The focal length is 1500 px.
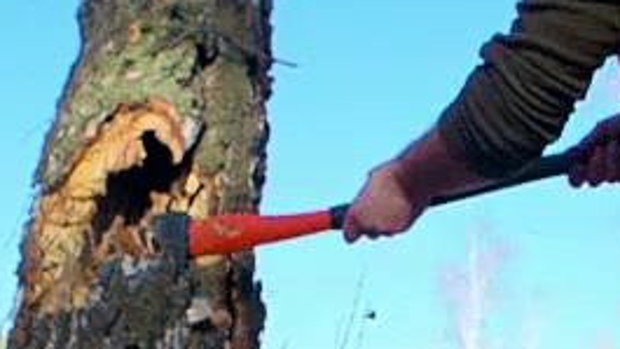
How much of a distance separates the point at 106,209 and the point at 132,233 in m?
0.16

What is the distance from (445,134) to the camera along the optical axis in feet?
8.77

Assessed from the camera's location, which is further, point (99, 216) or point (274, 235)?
point (99, 216)

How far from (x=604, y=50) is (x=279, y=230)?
4.49ft

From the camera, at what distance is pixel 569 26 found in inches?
97.1

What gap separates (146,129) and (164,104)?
3.8 inches

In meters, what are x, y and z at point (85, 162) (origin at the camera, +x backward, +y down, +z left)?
(-4.67, -0.04, 0.69)

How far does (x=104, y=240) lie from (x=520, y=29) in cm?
235

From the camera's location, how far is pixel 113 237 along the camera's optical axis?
15.2 ft

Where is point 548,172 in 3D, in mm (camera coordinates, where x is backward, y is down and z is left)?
(-3264, -5, -522)

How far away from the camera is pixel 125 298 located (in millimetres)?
4361

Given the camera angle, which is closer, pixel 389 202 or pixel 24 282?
pixel 389 202

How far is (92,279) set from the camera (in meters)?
4.50

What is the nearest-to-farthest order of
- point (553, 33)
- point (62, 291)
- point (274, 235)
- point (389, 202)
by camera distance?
1. point (553, 33)
2. point (389, 202)
3. point (274, 235)
4. point (62, 291)

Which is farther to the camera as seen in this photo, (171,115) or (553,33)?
(171,115)

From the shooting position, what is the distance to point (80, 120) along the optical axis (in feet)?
15.5

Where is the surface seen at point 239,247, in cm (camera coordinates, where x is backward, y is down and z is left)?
(-385, 18, 18)

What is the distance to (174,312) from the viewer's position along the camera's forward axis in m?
4.35

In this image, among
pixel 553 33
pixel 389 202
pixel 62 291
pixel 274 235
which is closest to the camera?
pixel 553 33

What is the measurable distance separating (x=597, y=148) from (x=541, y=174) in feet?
0.55

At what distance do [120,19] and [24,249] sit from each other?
0.79m

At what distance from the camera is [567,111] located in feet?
8.32

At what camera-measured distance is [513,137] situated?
2552 millimetres
